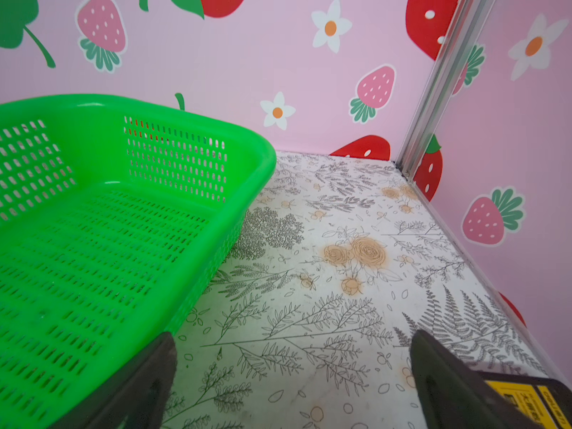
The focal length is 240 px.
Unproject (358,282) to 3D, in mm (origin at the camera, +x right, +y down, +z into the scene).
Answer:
(75, 65, 248)

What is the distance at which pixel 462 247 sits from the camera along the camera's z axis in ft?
1.190

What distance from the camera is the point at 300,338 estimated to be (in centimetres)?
20.1

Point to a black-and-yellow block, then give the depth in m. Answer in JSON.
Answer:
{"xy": [533, 401], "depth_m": 0.159}

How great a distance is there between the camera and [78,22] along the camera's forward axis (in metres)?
0.362

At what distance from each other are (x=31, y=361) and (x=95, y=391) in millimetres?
167

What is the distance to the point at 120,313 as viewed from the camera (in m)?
0.202

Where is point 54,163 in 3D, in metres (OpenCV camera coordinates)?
(-0.250, -0.052, 0.266)

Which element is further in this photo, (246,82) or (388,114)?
(388,114)

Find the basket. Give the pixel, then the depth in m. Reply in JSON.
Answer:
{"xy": [64, 241], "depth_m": 0.244}

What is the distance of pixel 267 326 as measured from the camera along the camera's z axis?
0.206 m

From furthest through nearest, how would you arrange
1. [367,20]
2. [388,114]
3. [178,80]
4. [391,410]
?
[388,114] > [178,80] > [367,20] > [391,410]

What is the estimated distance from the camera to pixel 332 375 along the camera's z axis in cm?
18.4

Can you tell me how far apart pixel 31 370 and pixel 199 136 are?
21.6 cm

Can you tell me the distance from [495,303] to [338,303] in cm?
16.9

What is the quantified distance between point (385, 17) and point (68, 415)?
0.505 meters

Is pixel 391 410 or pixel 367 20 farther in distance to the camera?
pixel 367 20

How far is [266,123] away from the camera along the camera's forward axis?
0.454 meters

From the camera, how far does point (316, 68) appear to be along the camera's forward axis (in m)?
0.406
